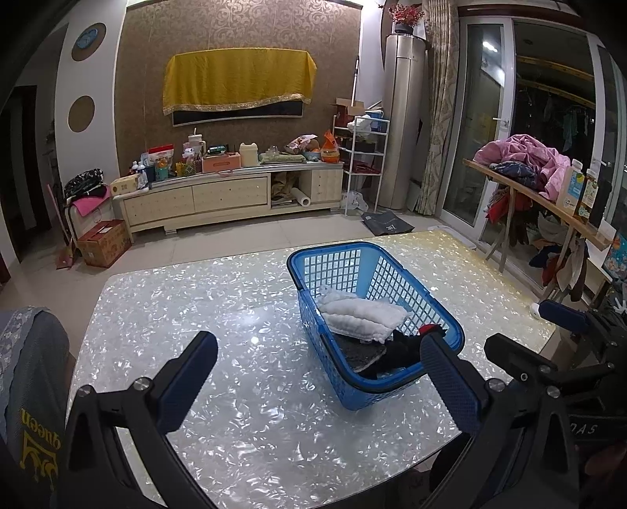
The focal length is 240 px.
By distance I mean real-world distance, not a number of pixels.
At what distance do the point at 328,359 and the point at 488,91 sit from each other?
2.45 m

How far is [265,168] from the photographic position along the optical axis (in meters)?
1.57

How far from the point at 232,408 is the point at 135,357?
0.22m

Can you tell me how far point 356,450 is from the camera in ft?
0.83

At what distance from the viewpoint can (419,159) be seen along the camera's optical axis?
6.578 feet

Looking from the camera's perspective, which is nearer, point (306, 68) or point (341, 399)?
point (341, 399)

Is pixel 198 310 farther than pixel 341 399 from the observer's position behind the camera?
Yes

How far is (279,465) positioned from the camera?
22.9cm

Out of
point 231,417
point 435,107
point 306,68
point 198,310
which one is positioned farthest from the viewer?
point 435,107

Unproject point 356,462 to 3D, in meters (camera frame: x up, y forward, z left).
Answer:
(-0.269, 0.236, -0.052)

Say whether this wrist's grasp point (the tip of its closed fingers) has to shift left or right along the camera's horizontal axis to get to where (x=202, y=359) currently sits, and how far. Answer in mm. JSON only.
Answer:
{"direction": "left", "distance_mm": 49}

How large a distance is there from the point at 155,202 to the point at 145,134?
0.64 meters

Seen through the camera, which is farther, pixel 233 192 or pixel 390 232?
pixel 390 232

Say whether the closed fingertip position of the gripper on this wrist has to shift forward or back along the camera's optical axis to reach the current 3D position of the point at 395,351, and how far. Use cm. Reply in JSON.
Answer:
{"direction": "forward", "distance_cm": 14.8}

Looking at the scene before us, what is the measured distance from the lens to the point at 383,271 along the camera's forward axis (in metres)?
0.43

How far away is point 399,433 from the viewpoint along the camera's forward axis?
270 millimetres

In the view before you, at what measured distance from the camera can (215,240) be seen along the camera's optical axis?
151.8 cm

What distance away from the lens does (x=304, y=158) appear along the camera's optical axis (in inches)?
66.73

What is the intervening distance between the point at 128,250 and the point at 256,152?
1.17 metres

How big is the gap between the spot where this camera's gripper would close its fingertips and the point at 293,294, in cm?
38.9

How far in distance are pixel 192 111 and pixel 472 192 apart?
2608 mm

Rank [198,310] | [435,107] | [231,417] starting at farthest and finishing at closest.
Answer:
[435,107], [198,310], [231,417]

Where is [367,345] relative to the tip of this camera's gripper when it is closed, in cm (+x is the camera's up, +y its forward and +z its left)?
(-8.1, 18.3, -7.0)

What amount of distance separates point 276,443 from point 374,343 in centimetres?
19.9

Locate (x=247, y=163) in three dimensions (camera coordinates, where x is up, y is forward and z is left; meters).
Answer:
(0.698, 1.538, 0.488)

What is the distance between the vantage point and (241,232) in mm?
1619

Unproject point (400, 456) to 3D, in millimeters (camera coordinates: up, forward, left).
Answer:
(-272, 238, -117)
